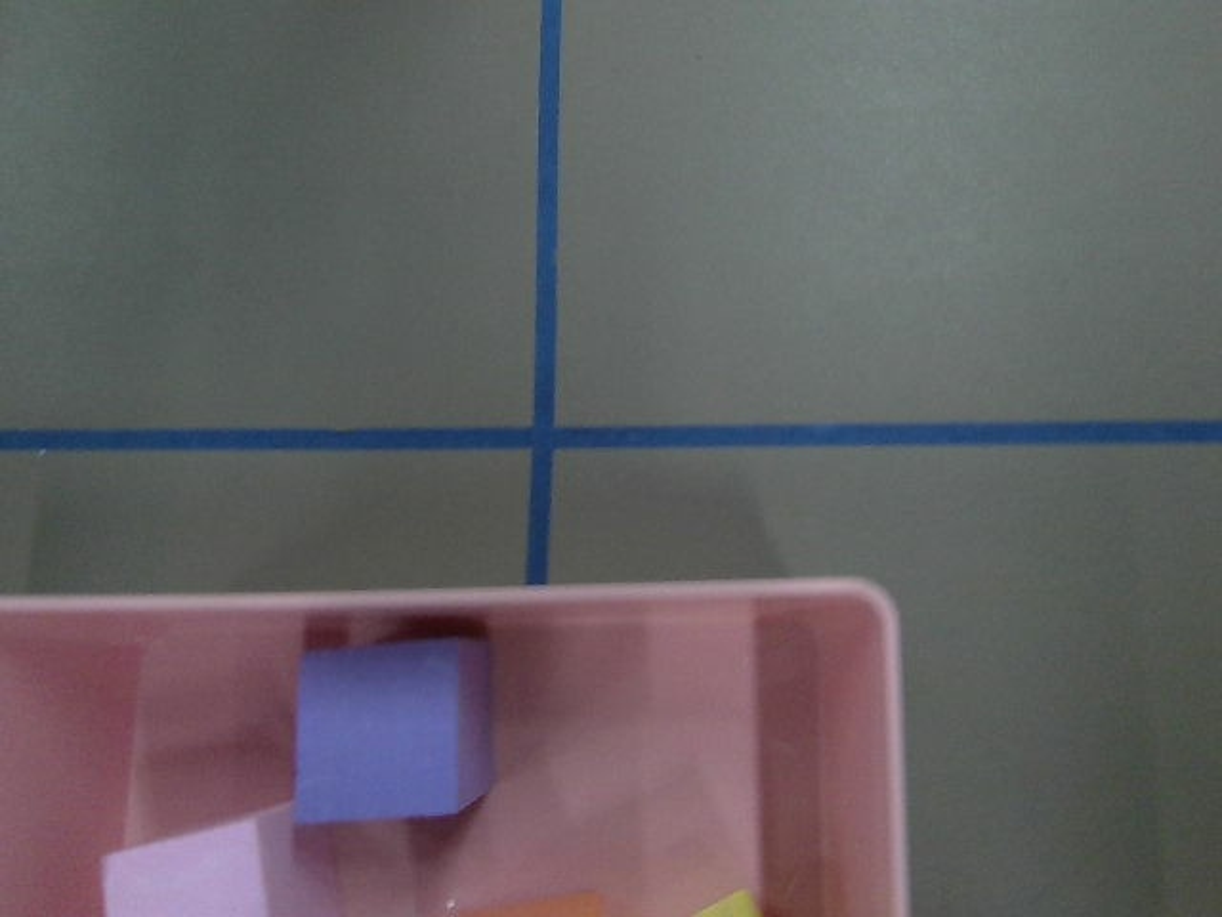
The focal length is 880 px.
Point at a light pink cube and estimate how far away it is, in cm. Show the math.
Pixel: (252, 868)
Opposite edges: (104, 860), (331, 860)
Apparent size = 331 - 104 = 227 px
Real size ≈ 8.3 cm
Distance from the camera = focal length × real size / apparent size = 880 × 8.3 / 227 = 32.2 cm
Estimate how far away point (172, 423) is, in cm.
42.2
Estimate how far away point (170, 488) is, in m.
0.416
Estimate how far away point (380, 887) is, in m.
0.369
